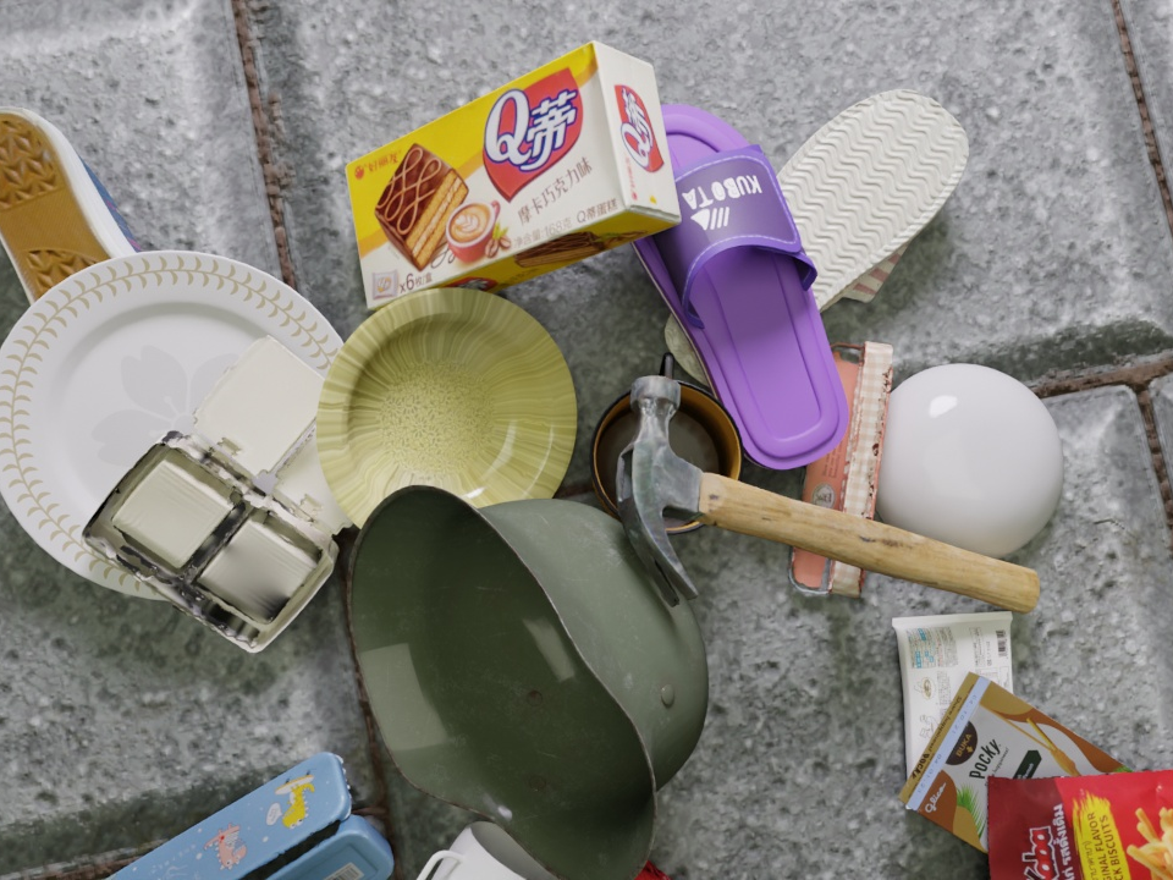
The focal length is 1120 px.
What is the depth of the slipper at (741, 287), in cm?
74.4
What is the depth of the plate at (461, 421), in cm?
77.6
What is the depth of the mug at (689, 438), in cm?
77.6
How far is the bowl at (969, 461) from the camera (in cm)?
81.1
